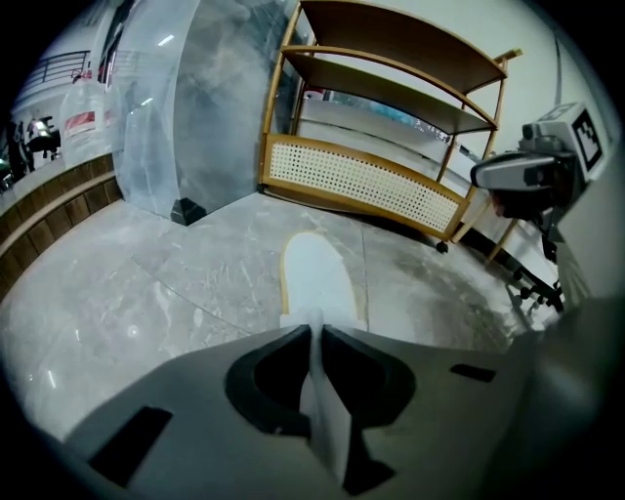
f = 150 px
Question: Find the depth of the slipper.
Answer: Approximately 16.3 cm.

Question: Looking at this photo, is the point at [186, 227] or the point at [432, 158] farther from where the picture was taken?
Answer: The point at [432, 158].

